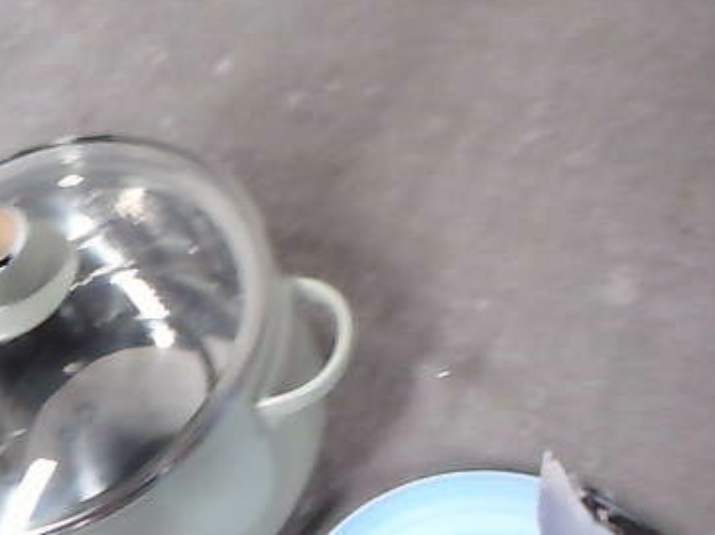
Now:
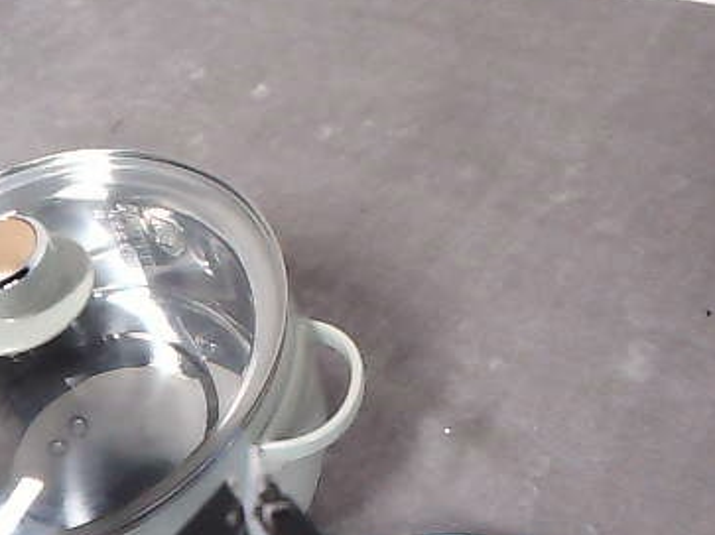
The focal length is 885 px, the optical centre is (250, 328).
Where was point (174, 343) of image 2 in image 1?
[166, 319]
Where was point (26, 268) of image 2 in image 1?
[8, 257]
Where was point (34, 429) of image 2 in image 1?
[42, 417]
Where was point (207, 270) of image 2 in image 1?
[190, 244]
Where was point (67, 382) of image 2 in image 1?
[69, 370]
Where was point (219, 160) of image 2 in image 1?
[192, 139]
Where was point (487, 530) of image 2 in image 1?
[493, 463]
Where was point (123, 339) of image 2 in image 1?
[117, 321]
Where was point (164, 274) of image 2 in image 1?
[149, 252]
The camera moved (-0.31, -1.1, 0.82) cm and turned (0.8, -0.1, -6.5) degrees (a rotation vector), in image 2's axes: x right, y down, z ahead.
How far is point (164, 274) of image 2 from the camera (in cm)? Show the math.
Match in image 1: (149, 252)
Lens distortion: small
Corrected for the turn = (149, 252) rotated by (-0.8, 0.1, 6.5) degrees = (159, 254)
Disparity in y = 254 - 274 = -20 px
Pixels from centre = 254 - 328 = -74 px
Depth = (focal length * move down - pixels from centre * move ahead) / disparity = (885 * (-1.1) - (-74) * 0.82) / (-20) = (-973.5 - (-60.68)) / (-20) = -912.82 / (-20) = 45.6 cm
